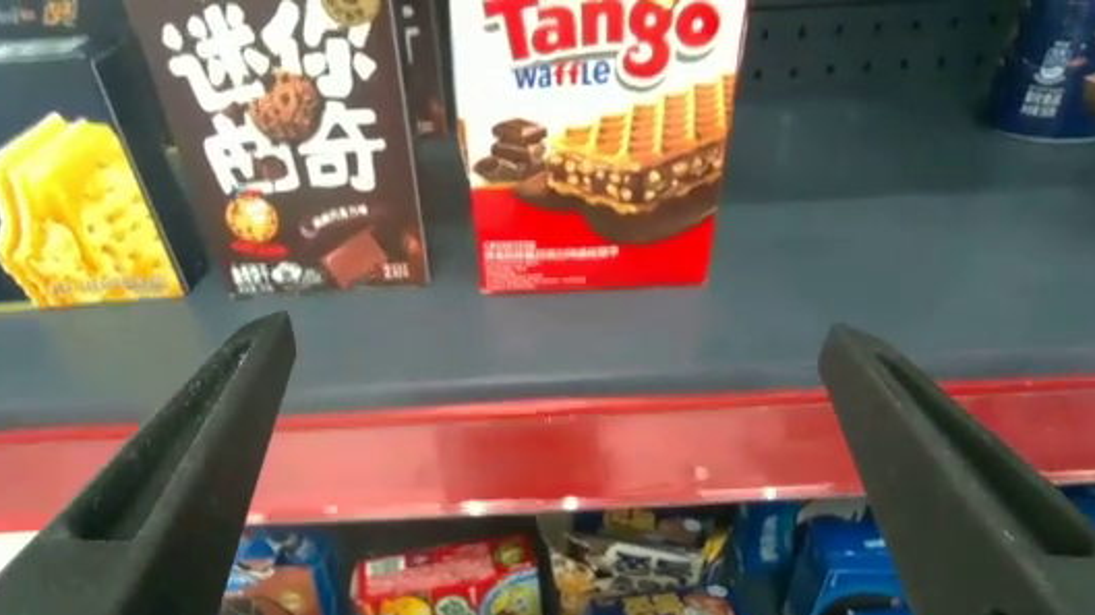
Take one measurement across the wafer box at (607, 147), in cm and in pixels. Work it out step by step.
Actual span ≈ 10.0 cm
Edge pixels: (460, 147), (727, 147)
Span in pixels = 727 - 460 = 267 px
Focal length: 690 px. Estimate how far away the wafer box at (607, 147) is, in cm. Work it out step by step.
Depth = focal length · actual span / span in pixels = 690 · 10.0 / 267 = 25.8 cm
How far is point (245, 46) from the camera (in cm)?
23.7
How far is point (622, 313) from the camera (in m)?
0.281
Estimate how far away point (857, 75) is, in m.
0.464
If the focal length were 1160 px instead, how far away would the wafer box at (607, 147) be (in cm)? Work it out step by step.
Depth = focal length · actual span / span in pixels = 1160 · 10.0 / 267 = 43.4 cm
